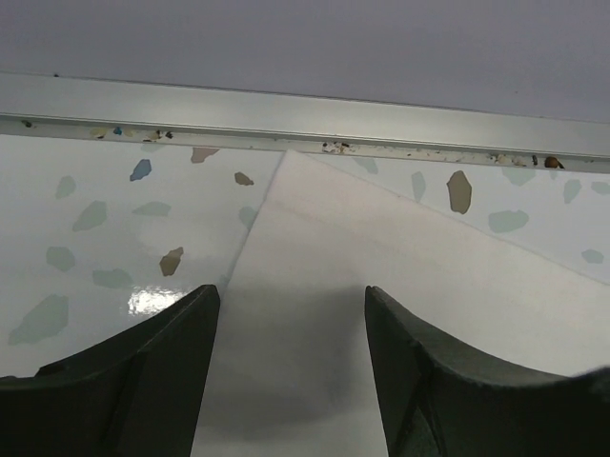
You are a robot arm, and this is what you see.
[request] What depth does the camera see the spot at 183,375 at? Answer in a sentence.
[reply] The spot at 183,375 sits about 10.4 cm away.
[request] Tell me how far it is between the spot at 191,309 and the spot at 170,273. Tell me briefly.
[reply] ~4.6 cm
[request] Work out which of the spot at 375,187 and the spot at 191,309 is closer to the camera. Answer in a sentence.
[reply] The closer one is the spot at 191,309.
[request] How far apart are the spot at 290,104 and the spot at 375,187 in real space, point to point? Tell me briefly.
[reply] Straight line: 5.8 cm.
